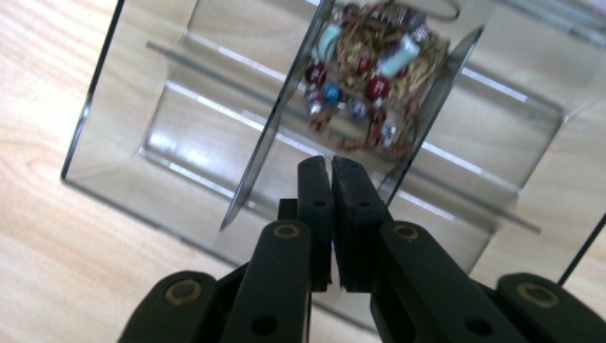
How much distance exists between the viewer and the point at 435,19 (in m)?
0.136

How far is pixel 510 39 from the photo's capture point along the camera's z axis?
135 mm

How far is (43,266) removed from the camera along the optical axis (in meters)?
0.178

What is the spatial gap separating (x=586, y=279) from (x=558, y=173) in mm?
56

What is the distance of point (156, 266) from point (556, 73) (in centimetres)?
21.8

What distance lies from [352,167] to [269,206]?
0.236 ft

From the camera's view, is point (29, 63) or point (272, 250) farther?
point (29, 63)

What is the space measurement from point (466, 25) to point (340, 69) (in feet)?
0.190

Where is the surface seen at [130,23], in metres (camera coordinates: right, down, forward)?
(-0.066, -0.056, 0.118)

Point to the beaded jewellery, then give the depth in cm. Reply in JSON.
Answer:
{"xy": [372, 79], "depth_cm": 13.8}

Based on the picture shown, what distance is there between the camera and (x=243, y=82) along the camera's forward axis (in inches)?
5.94

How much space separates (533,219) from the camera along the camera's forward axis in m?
0.147

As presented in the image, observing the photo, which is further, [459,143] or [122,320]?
[122,320]

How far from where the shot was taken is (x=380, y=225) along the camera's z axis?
0.248 feet

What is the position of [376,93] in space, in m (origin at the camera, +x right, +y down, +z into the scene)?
(0.033, -0.035, 0.140)

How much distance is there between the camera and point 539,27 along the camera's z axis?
0.434ft

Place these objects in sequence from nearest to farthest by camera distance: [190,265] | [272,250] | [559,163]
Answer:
[272,250]
[559,163]
[190,265]

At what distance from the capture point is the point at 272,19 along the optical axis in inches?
5.71

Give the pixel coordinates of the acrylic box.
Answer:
(143,107)
